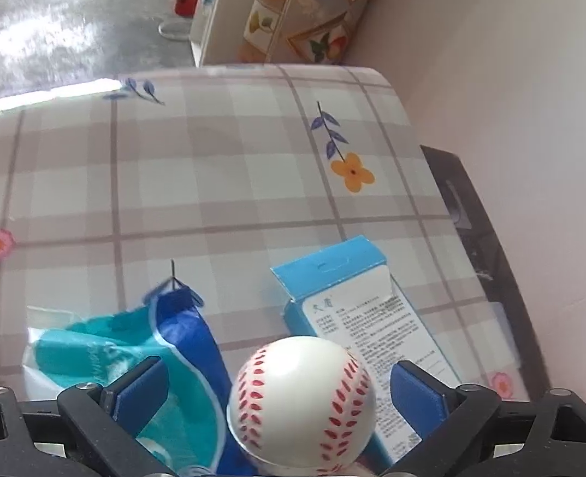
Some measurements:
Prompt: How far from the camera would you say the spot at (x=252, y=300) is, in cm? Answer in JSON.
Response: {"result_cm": 22.0}

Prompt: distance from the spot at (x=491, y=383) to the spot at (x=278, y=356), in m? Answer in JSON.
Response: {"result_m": 0.190}

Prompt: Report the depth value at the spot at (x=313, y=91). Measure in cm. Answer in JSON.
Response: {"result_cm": 33.0}

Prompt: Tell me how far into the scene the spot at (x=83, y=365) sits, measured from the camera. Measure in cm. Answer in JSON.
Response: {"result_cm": 13.5}

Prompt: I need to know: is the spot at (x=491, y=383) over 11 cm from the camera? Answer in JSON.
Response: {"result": true}

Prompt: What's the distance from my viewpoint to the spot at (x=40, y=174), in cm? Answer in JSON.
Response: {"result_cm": 22.1}

